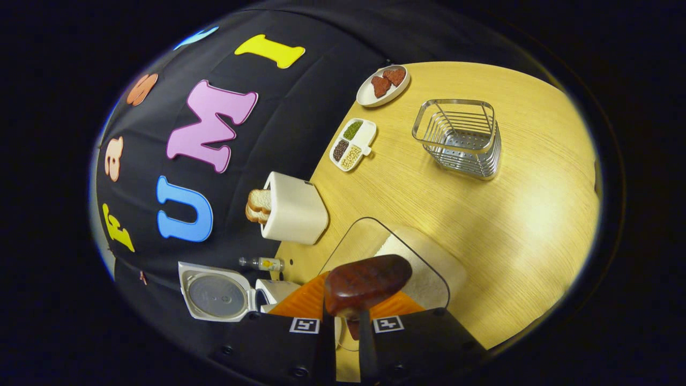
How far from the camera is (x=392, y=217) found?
0.313 meters

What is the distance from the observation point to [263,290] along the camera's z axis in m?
0.334

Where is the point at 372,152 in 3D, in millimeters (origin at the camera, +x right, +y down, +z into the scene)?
(68, -124, 406)

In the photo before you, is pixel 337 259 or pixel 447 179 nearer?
pixel 447 179

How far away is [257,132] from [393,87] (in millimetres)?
507

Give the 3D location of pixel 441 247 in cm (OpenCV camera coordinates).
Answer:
(14.6, 8.5, 21.8)

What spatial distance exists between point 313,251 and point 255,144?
1.608ft

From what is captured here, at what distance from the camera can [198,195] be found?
1.697 feet

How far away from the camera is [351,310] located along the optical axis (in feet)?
0.251

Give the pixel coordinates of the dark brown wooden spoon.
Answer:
(367, 284)

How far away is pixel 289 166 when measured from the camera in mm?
671

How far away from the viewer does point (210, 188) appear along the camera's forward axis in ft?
1.764

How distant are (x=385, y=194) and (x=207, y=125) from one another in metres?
0.672

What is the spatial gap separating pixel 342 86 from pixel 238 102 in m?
0.452

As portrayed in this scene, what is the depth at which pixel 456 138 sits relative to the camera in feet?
0.736

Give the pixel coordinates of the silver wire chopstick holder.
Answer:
[458, 136]

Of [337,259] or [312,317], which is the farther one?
[337,259]

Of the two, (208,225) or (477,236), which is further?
(208,225)

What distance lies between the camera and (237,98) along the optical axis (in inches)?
17.78
